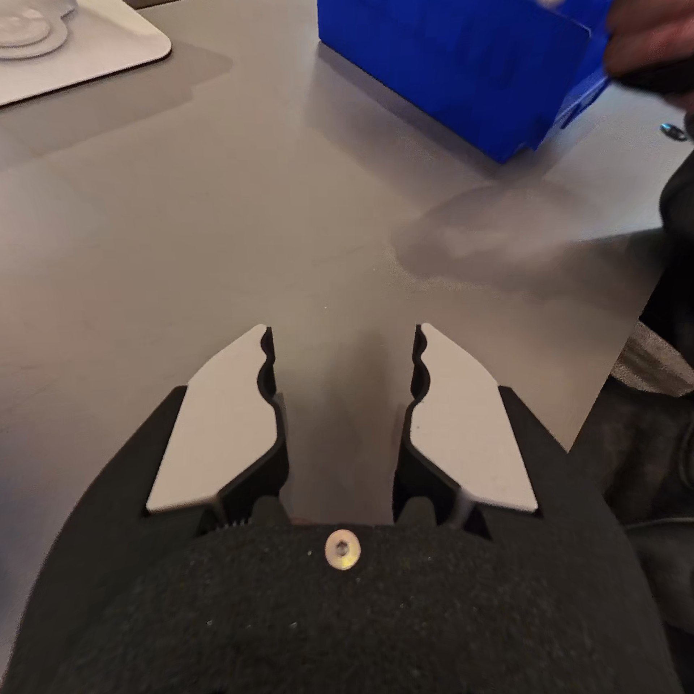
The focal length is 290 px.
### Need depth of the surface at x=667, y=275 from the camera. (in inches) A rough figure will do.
10 in

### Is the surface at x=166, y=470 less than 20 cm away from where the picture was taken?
yes

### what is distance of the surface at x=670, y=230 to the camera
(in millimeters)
250 mm

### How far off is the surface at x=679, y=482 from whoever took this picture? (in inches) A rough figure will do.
9 in

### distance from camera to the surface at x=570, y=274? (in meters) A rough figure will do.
0.25 m

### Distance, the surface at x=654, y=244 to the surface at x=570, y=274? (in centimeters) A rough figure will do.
11 cm

